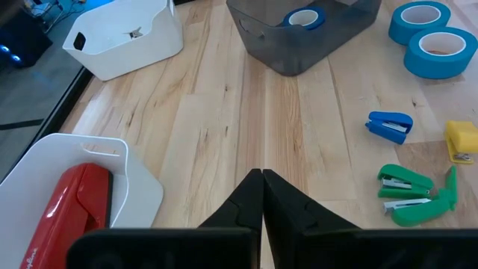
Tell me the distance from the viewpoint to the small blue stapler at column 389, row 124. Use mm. Looks like 240 millimeters.
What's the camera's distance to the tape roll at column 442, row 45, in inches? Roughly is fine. 11 inches, roughly.
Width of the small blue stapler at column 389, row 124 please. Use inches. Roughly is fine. Just about 1 inch.
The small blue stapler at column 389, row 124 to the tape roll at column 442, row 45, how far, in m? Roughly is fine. My estimate is 0.13 meters.
